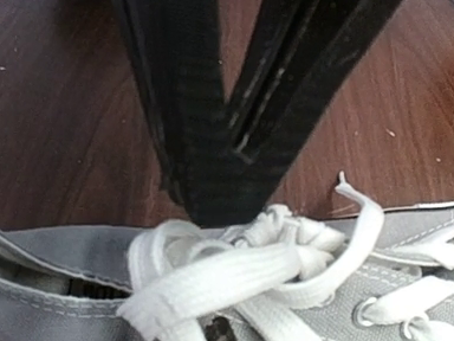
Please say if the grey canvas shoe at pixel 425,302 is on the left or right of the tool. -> Right.
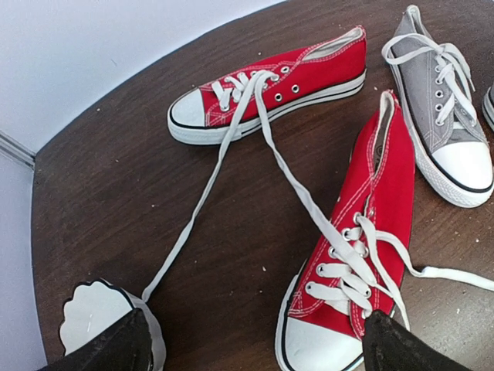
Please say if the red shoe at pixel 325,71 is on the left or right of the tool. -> Right.
